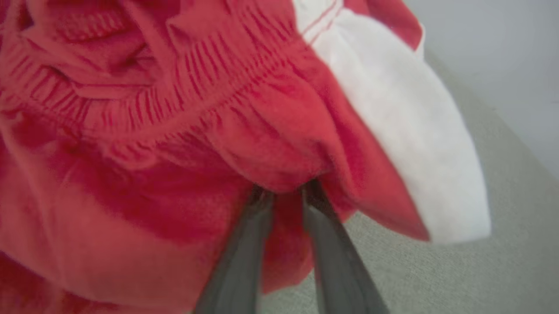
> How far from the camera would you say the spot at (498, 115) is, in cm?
23.8 cm, roughly.
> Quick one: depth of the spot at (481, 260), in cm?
Roughly 17.2 cm from the viewpoint.
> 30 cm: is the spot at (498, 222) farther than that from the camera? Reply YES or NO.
NO.
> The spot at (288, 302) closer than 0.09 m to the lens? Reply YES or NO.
NO.
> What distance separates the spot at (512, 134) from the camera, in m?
Maybe 0.237 m.
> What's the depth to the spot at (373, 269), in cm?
Estimated at 14.1 cm.
